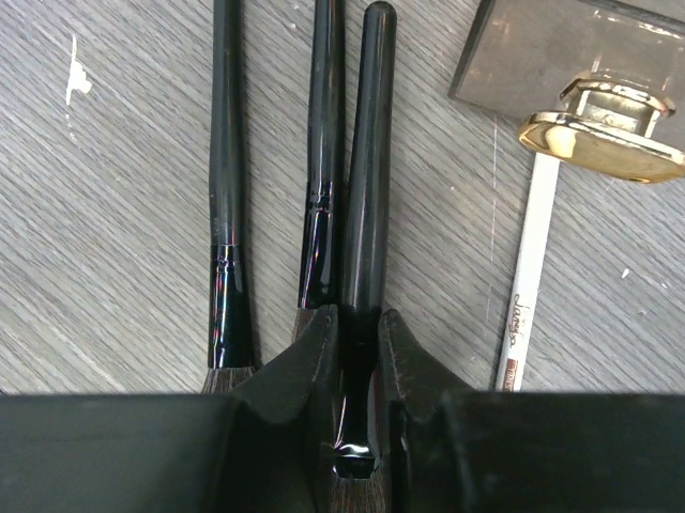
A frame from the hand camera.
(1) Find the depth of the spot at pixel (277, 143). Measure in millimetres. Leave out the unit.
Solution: 158
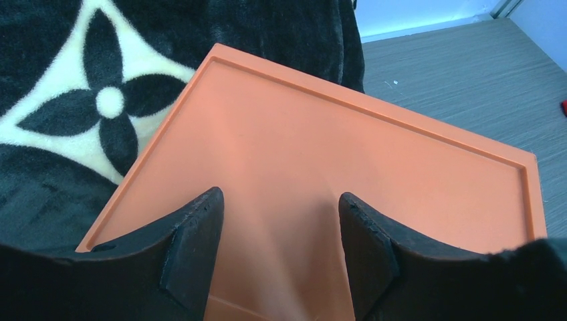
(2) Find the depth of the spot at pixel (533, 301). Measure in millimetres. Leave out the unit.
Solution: 38
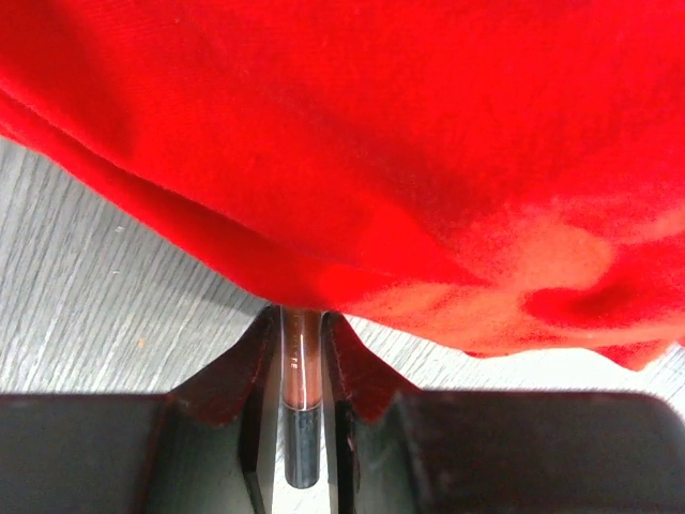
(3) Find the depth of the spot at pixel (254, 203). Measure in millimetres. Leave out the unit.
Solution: 81
